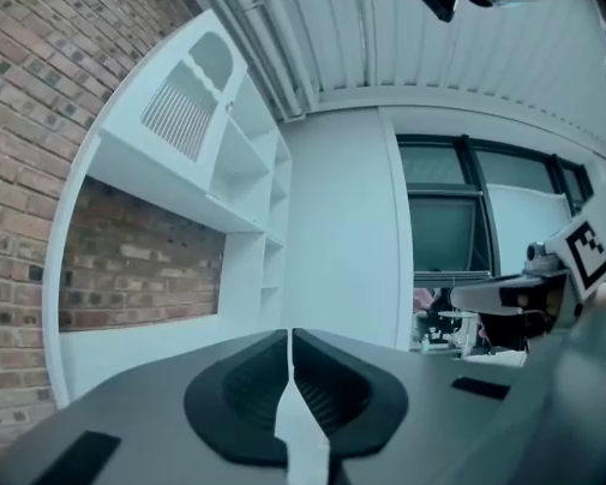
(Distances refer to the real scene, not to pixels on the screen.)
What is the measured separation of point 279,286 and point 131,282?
720mm

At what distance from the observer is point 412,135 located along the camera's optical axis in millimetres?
1646

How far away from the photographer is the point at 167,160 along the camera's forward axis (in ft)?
1.019

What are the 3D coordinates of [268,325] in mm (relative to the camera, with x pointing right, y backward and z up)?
(-197, -977, -485)

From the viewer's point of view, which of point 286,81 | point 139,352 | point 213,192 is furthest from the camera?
point 286,81

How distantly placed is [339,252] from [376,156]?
85.9 cm

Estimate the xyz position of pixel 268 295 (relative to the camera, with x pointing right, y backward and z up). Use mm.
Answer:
(-201, -1015, -313)

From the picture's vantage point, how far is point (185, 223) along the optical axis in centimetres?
69.4

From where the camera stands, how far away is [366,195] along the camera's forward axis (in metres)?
1.316

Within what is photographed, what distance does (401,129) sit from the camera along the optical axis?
159.8 centimetres

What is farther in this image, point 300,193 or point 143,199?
point 300,193

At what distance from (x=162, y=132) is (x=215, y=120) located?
155mm

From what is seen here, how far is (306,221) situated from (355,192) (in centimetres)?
43.6

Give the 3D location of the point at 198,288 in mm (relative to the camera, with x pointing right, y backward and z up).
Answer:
(-494, -765, -221)

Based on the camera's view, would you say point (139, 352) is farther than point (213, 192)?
No

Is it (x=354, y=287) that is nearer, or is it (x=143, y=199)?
(x=143, y=199)

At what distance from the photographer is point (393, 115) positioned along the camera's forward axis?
145.8cm

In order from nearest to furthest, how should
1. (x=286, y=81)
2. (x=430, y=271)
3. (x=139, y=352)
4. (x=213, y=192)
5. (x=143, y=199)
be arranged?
(x=139, y=352)
(x=143, y=199)
(x=213, y=192)
(x=286, y=81)
(x=430, y=271)

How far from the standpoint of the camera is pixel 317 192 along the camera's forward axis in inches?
54.92

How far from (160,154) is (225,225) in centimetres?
45.4

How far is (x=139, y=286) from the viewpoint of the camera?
0.483m

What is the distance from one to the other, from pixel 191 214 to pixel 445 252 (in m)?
1.932

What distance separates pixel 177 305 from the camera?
0.639 metres
